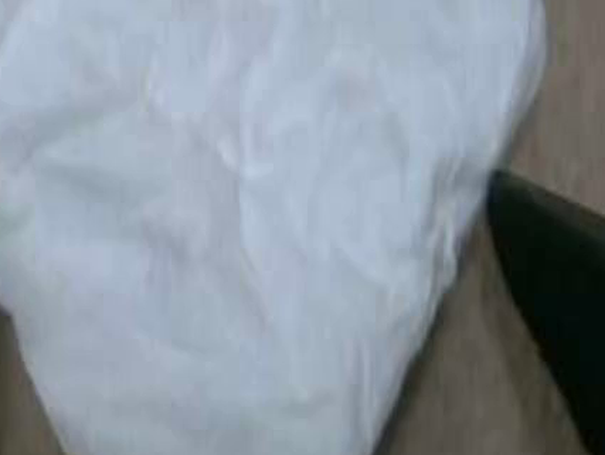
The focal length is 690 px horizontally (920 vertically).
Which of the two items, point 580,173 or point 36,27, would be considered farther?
point 580,173

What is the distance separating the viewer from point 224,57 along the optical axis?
139 millimetres

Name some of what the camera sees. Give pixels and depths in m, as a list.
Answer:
- tissue (200, 172): 0.132 m

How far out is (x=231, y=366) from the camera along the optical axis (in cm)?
12.1

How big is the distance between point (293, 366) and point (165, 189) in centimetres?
3.4

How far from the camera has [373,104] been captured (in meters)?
0.141

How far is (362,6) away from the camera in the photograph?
148 millimetres

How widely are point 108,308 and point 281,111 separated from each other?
45mm

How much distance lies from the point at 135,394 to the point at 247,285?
2.5 cm

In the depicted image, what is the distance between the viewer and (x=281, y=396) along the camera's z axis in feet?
0.396

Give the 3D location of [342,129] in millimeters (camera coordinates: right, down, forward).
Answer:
(7, -14, 138)

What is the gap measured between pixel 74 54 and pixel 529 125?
103 mm

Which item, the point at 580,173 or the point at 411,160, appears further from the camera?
the point at 580,173

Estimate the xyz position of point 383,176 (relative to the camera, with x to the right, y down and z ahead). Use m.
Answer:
(0.015, -0.007, 0.137)

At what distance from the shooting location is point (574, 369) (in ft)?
0.389

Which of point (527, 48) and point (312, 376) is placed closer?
point (312, 376)

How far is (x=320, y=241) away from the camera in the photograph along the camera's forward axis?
5.21 inches

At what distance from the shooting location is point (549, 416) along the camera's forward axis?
0.156 meters
